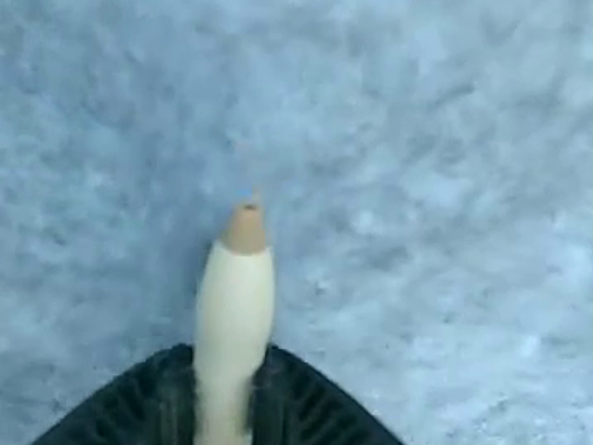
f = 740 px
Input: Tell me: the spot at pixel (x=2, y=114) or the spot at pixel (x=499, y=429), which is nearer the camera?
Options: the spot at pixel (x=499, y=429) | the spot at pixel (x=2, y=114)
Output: the spot at pixel (x=2, y=114)
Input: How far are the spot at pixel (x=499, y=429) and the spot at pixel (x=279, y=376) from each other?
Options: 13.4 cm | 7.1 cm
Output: 7.1 cm
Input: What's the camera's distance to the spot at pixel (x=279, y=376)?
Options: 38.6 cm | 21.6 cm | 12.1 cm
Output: 12.1 cm
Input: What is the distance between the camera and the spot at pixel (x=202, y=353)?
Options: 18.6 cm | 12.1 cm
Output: 12.1 cm
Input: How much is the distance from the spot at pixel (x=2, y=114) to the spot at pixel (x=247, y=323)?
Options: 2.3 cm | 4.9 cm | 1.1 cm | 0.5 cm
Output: 4.9 cm
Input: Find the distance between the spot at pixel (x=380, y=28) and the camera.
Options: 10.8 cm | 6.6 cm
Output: 10.8 cm
